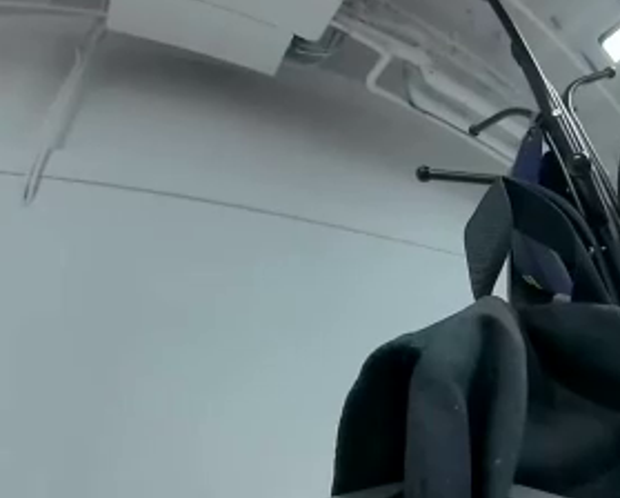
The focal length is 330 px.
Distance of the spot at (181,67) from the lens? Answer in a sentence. The z-distance from the camera to the spot at (181,67) is 174.7 cm.
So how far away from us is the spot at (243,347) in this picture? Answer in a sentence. The camera sees the spot at (243,347) at a depth of 119.4 cm.
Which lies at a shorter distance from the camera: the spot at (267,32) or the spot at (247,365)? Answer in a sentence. The spot at (267,32) and the spot at (247,365) differ in depth, and the closer of them is the spot at (247,365).
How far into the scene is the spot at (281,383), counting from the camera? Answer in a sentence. The spot at (281,383) lies at roughly 116.8 cm from the camera.
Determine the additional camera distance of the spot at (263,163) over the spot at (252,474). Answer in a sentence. Taking the spot at (252,474) as the reference, the spot at (263,163) is farther away by 65.0 cm.
